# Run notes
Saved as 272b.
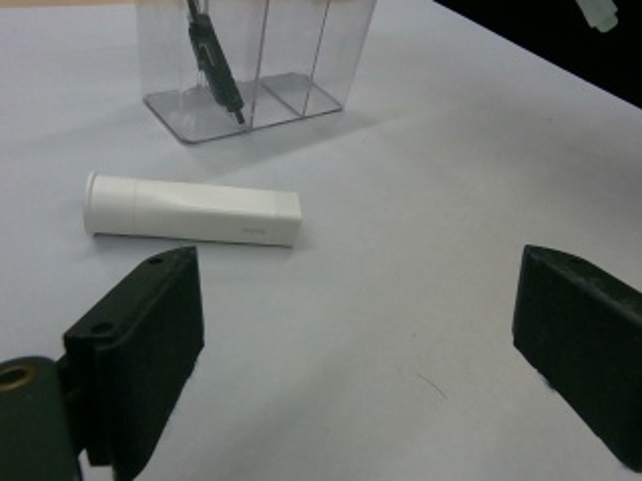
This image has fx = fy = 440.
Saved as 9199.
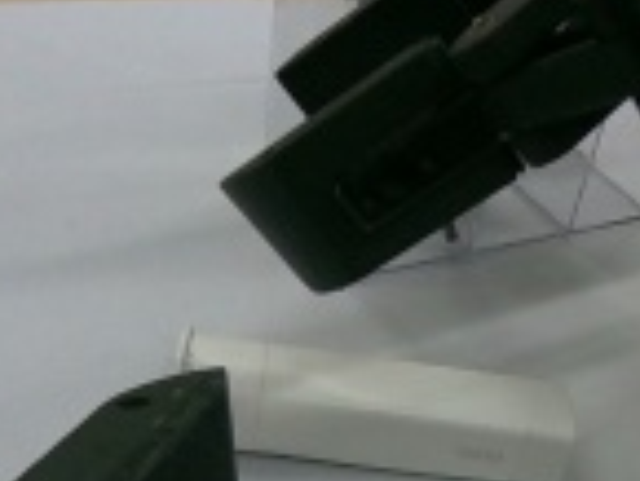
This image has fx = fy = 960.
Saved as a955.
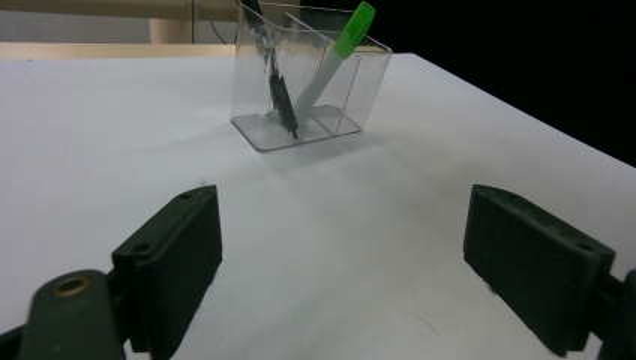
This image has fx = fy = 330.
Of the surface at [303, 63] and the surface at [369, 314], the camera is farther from the surface at [303, 63].
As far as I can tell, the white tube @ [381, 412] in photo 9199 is 20 cm from the camera.
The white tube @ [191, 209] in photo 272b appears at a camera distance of 18 cm.
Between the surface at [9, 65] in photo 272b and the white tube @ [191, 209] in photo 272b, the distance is 18 cm.
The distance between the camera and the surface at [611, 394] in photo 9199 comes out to 25 cm.
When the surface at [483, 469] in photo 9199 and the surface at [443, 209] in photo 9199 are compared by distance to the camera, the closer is the surface at [443, 209] in photo 9199.
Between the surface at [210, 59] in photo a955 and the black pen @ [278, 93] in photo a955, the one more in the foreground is the black pen @ [278, 93] in photo a955.
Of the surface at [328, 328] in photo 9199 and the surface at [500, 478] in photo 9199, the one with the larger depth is the surface at [328, 328] in photo 9199.
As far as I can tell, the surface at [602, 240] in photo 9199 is 31 cm from the camera.
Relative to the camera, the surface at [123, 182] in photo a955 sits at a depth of 21 cm.
